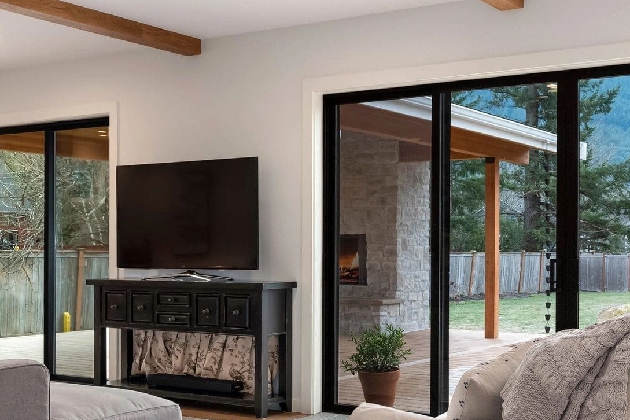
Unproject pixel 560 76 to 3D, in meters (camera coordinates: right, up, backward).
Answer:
(1.37, 0.75, -5.29)

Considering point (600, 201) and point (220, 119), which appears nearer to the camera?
point (600, 201)

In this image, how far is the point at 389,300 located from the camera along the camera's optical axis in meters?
5.92

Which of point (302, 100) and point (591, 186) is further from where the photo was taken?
point (302, 100)

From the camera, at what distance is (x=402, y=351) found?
587 centimetres

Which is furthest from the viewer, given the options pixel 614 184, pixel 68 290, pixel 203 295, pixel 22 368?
pixel 68 290

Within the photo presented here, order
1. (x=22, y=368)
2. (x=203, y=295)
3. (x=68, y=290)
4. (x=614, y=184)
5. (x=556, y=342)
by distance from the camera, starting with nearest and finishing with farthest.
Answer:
(x=556, y=342)
(x=22, y=368)
(x=614, y=184)
(x=203, y=295)
(x=68, y=290)

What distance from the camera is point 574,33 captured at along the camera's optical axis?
5144mm

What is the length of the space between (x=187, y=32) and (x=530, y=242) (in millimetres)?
2715

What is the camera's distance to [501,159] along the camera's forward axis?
550 centimetres

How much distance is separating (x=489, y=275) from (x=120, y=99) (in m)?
3.16

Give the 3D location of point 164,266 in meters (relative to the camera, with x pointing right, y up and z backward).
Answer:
(-1.04, -0.39, -6.69)

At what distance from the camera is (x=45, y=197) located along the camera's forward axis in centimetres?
767

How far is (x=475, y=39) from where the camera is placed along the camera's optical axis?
5.51 meters

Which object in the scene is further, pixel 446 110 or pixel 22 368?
pixel 446 110

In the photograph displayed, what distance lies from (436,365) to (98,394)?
2.51 meters

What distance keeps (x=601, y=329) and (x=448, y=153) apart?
10.7 ft

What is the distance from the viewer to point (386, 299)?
5925mm

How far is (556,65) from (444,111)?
795mm

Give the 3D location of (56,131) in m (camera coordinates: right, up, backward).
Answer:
(-2.01, 0.61, -7.60)

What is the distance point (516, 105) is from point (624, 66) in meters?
0.66

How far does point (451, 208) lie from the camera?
5.70 metres

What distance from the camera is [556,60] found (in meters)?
5.19
